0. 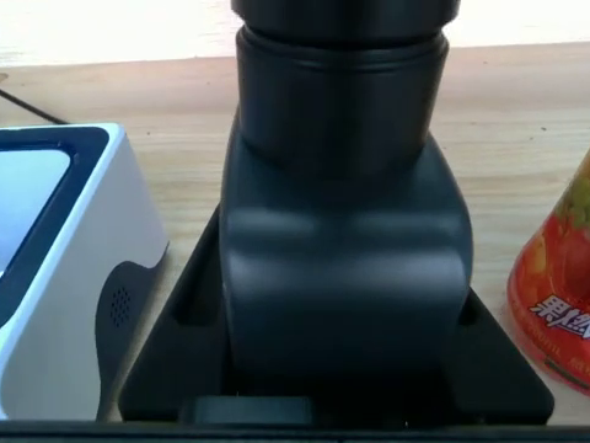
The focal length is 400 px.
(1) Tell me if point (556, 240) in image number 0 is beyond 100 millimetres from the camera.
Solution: Yep
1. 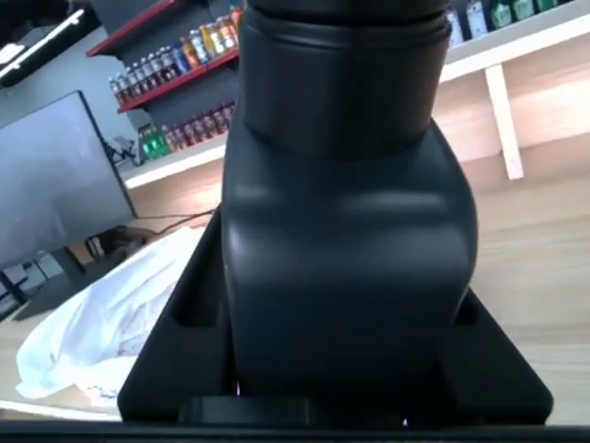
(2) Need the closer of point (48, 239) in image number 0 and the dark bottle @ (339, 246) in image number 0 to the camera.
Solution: dark bottle @ (339, 246) in image number 0
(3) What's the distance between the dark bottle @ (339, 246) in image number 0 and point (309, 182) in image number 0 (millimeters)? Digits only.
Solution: 11
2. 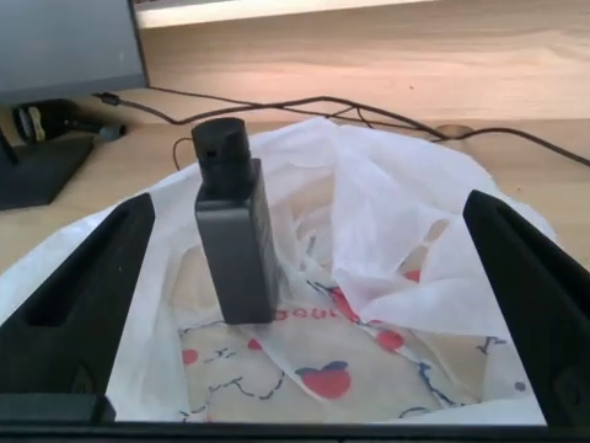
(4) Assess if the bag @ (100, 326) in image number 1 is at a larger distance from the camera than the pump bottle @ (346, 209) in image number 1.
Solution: Yep
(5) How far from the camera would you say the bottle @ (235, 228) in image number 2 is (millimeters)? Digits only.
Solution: 237
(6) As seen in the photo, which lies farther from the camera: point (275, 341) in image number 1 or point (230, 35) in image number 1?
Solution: point (230, 35) in image number 1
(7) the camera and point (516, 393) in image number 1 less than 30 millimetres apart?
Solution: Nope
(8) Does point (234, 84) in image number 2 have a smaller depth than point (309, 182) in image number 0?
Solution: Nope
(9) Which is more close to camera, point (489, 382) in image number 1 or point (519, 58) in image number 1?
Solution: point (489, 382) in image number 1
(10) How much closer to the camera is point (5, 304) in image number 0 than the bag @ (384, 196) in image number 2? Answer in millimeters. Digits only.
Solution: 196
